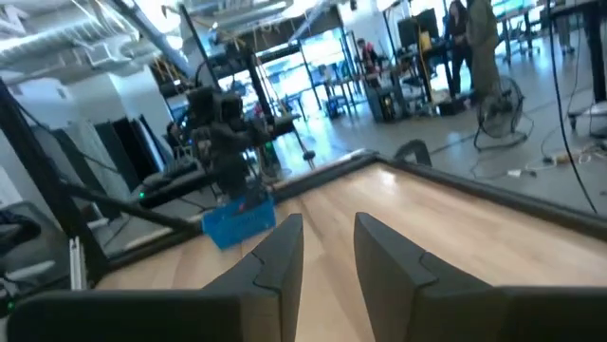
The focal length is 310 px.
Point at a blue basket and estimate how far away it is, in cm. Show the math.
Pixel: (230, 228)
Edges: (207, 234), (273, 205)
Size in the image = √((273 − 207)² + (234 − 205)²) = 72 px
Physical size ≈ 14.2 cm
Distance = focal length × physical size / size in the image = 310 × 14.2 / 72 = 61.1 cm
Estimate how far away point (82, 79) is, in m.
4.660
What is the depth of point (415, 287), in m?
0.062
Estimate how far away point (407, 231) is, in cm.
46.6
